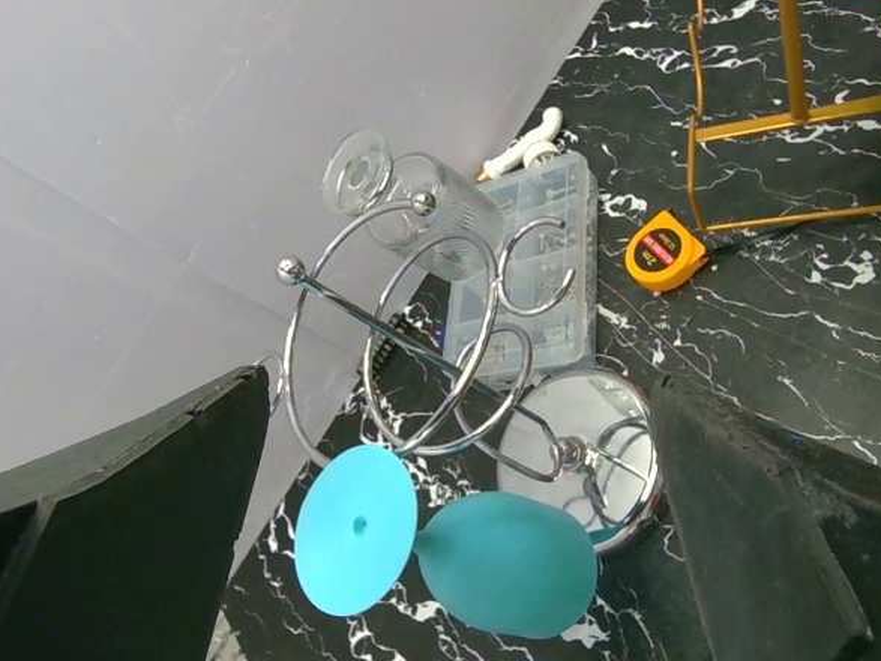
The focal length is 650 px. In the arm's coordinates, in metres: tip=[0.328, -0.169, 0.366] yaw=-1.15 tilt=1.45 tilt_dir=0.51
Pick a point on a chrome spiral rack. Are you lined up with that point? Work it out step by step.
Chrome spiral rack: pixel (574, 421)
Where the gripper would land if lowered vertically: (791, 576)
Offset right in the image ≈ -0.128 m
Offset up in the image ≈ 0.124 m
Image right, in the arm's axes = (cos(yaw), sin(yaw)) = (cos(-1.15), sin(-1.15)) = (0.408, -0.913)
Image up, in the arm's axes = (-sin(yaw), cos(yaw)) = (0.913, 0.408)
Move = offset right · image right + offset up · image up = -0.128 · (0.408, -0.913) + 0.124 · (0.913, 0.408) = (0.061, 0.167) m
New position = tip + move = (0.328, -0.169) + (0.061, 0.167) = (0.389, -0.002) m
Distance to move = √(0.061² + 0.167²) = 0.178 m
Lined up (within 0.02 m)? 0.178 ≥ 0.02, so no
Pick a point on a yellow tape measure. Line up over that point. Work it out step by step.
Yellow tape measure: pixel (667, 254)
Where the gripper would land if lowered vertically: (791, 576)
Offset right in the image ≈ -0.031 m
Offset up in the image ≈ 0.241 m
Image right, in the arm's axes = (cos(yaw), sin(yaw)) = (cos(-1.15), sin(-1.15)) = (0.408, -0.913)
Image up, in the arm's axes = (-sin(yaw), cos(yaw)) = (0.913, 0.408)
Move = offset right · image right + offset up · image up = -0.031 · (0.408, -0.913) + 0.241 · (0.913, 0.408) = (0.207, 0.127) m
New position = tip + move = (0.328, -0.169) + (0.207, 0.127) = (0.535, -0.042) m
Distance to move = √(0.207² + 0.127²) = 0.243 m
Lined up before moving (within 0.02 m)? 0.243 ≥ 0.02, so no
